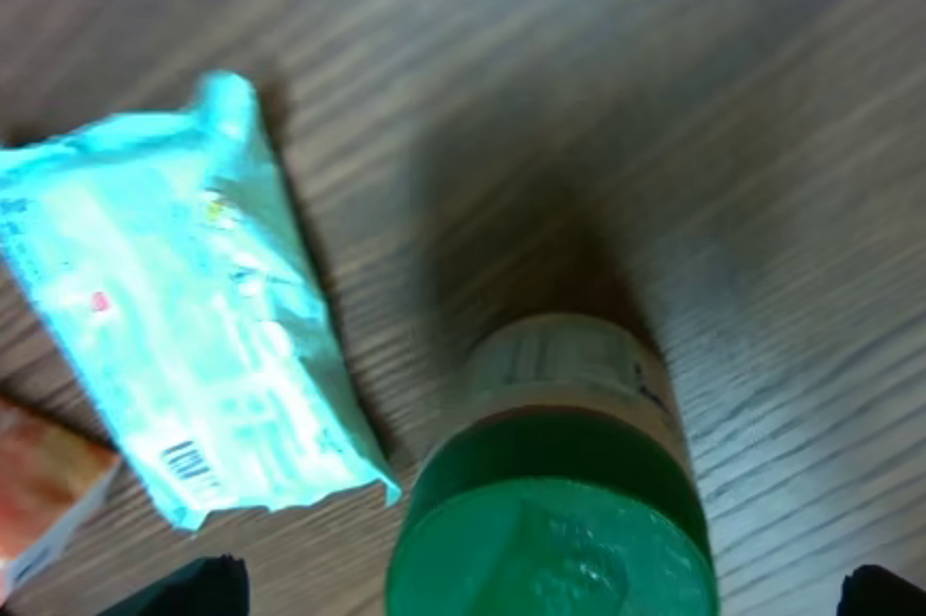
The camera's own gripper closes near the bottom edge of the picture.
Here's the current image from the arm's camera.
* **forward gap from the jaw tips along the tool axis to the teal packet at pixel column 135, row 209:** 90 mm
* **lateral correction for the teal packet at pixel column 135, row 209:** Left
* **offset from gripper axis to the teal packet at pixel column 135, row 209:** 97 mm left; 32 mm up
